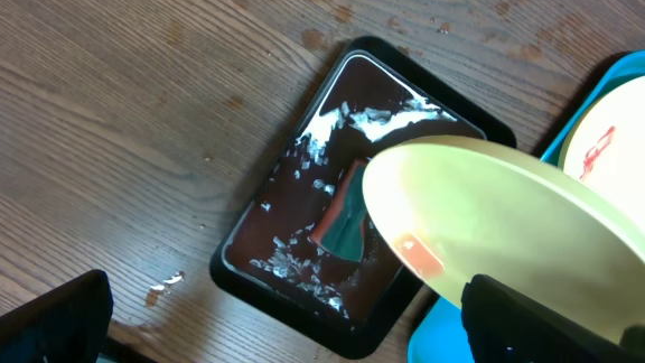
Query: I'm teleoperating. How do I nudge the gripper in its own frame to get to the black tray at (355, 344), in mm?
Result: 72 millimetres to the right, 269 millimetres down, 188 millimetres forward.
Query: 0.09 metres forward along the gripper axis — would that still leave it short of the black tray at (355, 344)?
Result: Yes.
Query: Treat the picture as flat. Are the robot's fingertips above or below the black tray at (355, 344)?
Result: Above.
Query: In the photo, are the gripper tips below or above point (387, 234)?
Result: Below.
